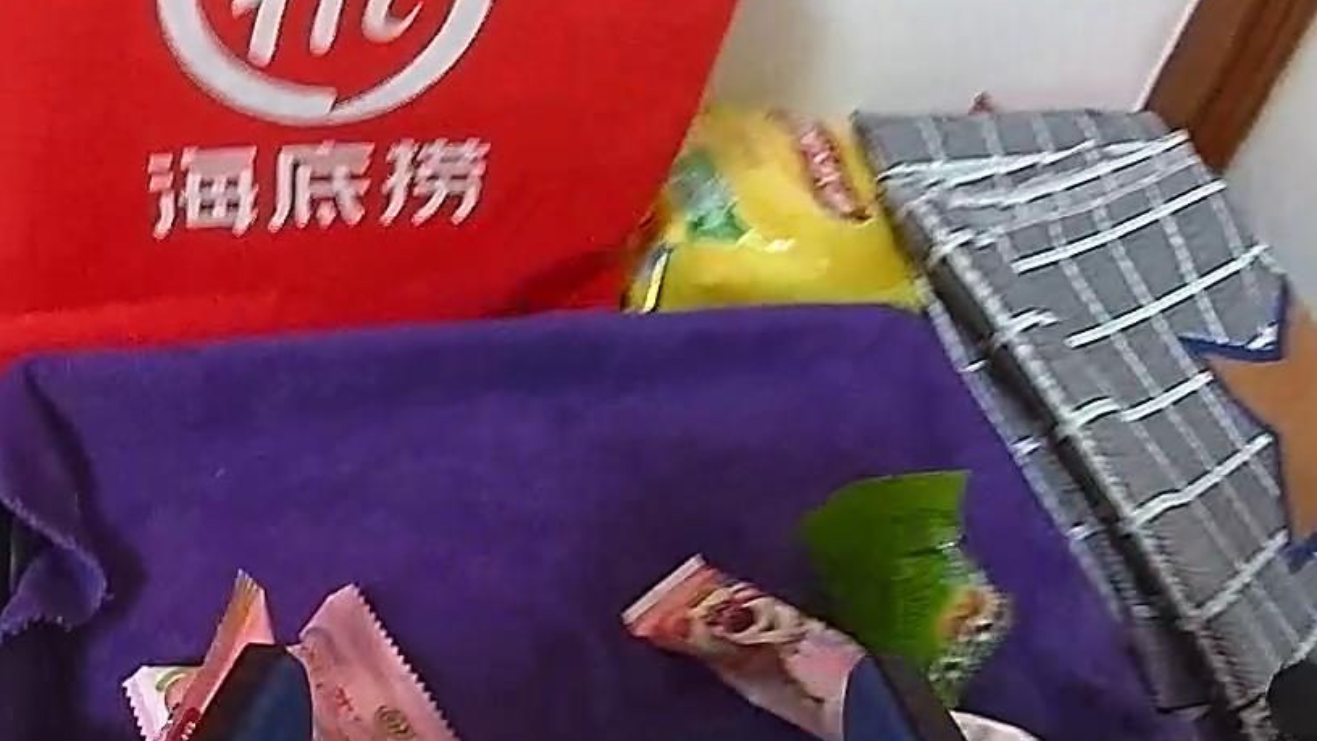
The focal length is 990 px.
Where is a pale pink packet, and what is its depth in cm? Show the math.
Position in the image: (786, 659)
Edge pixels: (729, 684), (775, 597)
Size in pixels = sqrt((775 - 729)**2 + (684 - 597)**2) = 98 px
True size ~ 2.9 cm
Distance from the camera = focal length * true size / size in pixels = 990 * 2.9 / 98 = 29.3 cm
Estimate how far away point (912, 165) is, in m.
0.416
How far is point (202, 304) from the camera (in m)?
0.284
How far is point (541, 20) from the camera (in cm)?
24.7
